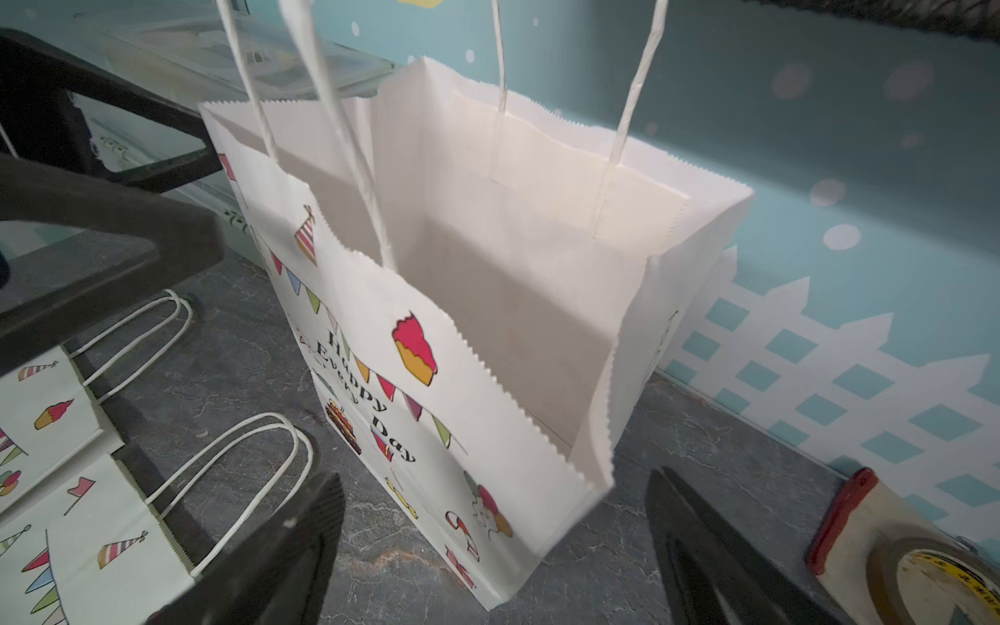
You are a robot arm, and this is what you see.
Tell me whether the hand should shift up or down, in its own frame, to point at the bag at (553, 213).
Up.
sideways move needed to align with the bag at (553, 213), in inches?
Right by 1.4 in.
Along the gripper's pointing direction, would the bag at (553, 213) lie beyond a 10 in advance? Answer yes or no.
No.
